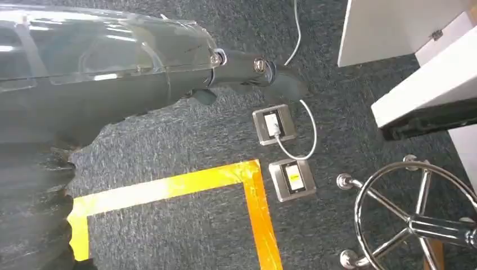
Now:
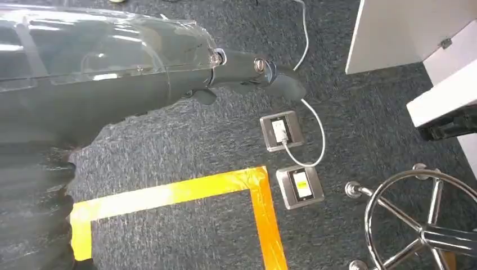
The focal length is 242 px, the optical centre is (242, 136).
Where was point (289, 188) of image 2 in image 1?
[281, 181]
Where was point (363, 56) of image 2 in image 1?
[355, 50]
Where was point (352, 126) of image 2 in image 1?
[344, 119]
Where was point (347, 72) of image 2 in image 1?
[340, 65]
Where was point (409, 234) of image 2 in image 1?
[397, 224]
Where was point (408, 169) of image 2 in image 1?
[398, 160]
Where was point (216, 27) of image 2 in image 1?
[208, 20]
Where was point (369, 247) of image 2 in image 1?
[359, 237]
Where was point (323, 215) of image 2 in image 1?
[315, 207]
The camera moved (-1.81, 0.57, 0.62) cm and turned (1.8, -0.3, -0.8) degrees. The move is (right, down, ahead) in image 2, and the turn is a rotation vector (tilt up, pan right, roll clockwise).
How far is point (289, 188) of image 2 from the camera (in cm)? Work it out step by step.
Same point in image 1: (281, 181)
Lens distortion: small
Corrected for the turn = (281, 181) rotated by (-1.8, 0.3, 0.8) degrees = (282, 190)
Parallax in x = 282 - 289 = -7 px, too small to triangulate
Depth by eye: about 70.2 cm
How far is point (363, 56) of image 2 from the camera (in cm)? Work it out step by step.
Same point in image 1: (355, 50)
Lens distortion: small
Corrected for the turn = (355, 50) rotated by (-1.8, 0.3, 0.8) degrees = (356, 60)
Parallax in x = 356 - 363 = -7 px, too small to triangulate
Depth by eye: about 69.4 cm
